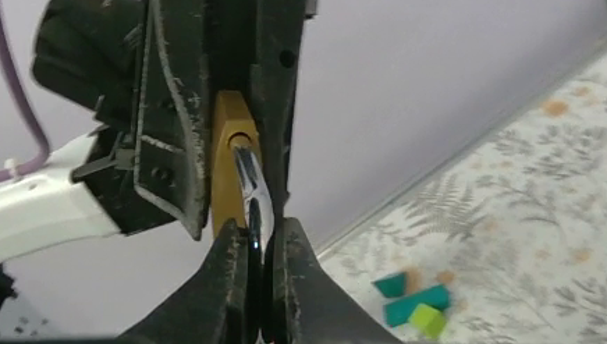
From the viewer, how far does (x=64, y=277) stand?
86.6cm

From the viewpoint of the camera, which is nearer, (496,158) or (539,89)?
(496,158)

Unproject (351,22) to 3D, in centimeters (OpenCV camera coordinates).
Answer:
(6.2, -19.7, 79.4)

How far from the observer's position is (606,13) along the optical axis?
88.5cm

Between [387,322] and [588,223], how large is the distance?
24.0cm

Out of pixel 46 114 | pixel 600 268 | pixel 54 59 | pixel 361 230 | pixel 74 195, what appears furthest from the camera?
pixel 361 230

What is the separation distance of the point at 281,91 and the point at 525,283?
1.628ft

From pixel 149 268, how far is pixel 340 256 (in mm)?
290

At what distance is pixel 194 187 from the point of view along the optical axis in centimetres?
20.4

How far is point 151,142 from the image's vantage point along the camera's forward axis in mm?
252

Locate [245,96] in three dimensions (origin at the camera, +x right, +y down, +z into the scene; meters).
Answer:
(-0.025, -0.032, 0.256)

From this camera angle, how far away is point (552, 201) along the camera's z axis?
699 mm

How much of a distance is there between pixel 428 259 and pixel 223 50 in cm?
54.0

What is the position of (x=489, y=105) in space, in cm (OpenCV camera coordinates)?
(27.3, -10.0, 90.9)

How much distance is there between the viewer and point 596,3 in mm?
872

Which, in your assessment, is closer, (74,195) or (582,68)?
(74,195)

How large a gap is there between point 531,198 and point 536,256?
85 millimetres

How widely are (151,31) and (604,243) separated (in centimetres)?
54.3

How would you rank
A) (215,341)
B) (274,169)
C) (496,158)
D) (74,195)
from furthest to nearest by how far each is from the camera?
(496,158) → (74,195) → (274,169) → (215,341)

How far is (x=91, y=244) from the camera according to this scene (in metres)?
0.853

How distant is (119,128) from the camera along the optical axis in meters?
0.355

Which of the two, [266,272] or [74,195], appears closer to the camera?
[266,272]

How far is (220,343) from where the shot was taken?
7.2cm
